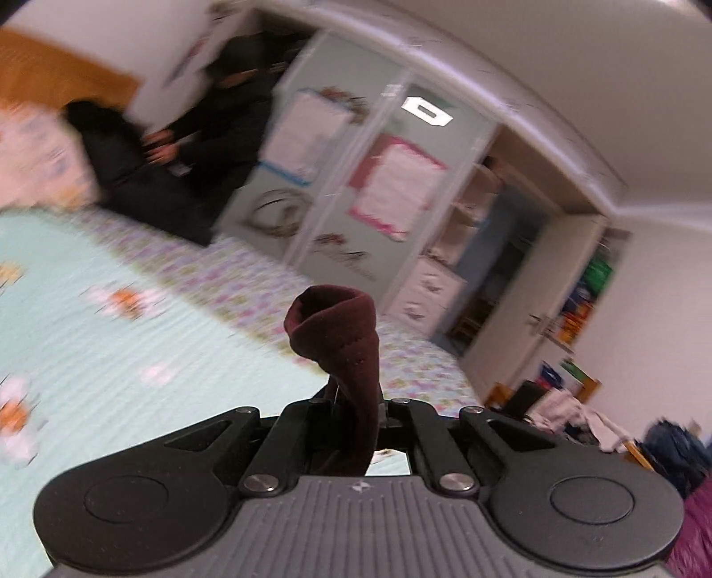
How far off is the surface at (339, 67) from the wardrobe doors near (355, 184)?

0.90 m

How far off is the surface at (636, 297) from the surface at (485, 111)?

1.71 m

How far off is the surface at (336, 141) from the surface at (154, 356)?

1.99 m

